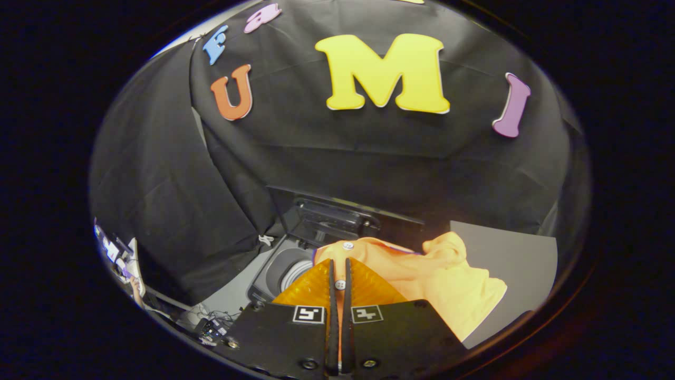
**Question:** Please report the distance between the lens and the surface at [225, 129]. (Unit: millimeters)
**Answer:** 729 mm

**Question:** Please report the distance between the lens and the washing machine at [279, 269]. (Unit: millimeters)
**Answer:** 464 mm

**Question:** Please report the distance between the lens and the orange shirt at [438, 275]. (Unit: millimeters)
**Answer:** 119 mm

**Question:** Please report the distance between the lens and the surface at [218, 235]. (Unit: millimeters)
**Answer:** 1032 mm

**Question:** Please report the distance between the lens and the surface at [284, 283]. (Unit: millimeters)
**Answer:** 454 mm

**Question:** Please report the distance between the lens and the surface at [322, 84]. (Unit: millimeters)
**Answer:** 423 mm

